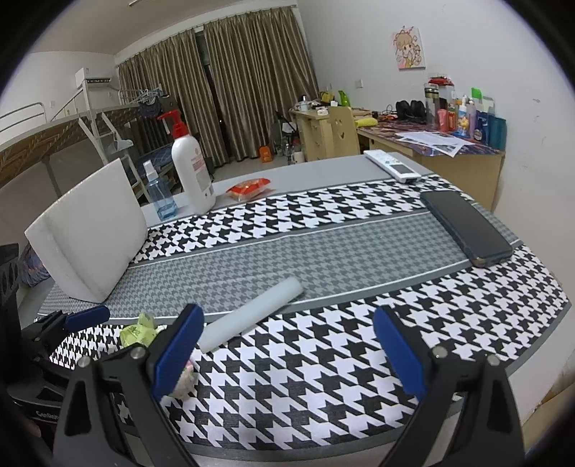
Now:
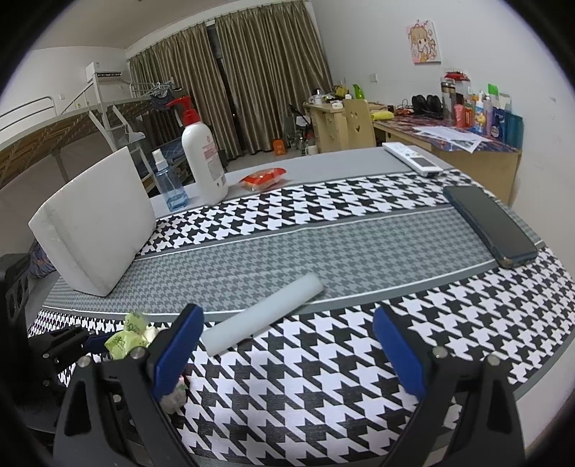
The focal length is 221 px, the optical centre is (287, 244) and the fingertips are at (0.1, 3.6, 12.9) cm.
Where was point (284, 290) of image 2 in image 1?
[268, 292]
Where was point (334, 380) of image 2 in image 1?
[314, 371]
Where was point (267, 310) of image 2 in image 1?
[253, 310]
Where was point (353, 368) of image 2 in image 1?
[331, 360]
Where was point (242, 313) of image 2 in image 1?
[230, 314]
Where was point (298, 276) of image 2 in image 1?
[281, 280]
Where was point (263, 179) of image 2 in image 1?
[249, 189]
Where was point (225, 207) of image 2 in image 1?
[213, 216]
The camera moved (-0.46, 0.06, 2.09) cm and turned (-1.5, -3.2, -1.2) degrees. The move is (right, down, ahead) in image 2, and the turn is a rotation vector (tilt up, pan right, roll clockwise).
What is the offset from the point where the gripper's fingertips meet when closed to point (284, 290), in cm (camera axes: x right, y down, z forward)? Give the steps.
Match in image 1: (268, 292)
Lens distortion: small
With the camera's turn undone = (268, 292) rotated by (1.5, 3.2, 1.2) degrees = (280, 286)
Parallax in x = 280 - 284 = -4 px, too small to triangulate
Estimated depth ≈ 17.5 cm
Right of the camera = (x - centre x) · depth / focal length = (284 - 287) · 17.5 / 221 = -0.2 cm
Down from the camera = (y - centre y) · depth / focal length = (290 - 244) · 17.5 / 221 = 3.6 cm
Offset = (right, down, depth) - fingertips = (-0.2, 3.6, 17.5) - (0.1, 3.6, 12.9) = (-0.3, 0.0, 4.6) cm
Between the fingers? no
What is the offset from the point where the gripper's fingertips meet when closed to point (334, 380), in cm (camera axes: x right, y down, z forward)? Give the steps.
Match in image 1: (314, 371)
Lens distortion: too large to triangulate
Estimated depth ≈ 12.0 cm
Right of the camera ≈ 3.0 cm
Down from the camera ≈ 8.8 cm
Offset = (right, down, depth) - fingertips = (3.0, 8.8, 12.0) - (0.1, 3.6, 12.9) = (2.9, 5.2, -0.9) cm
Between the fingers? no
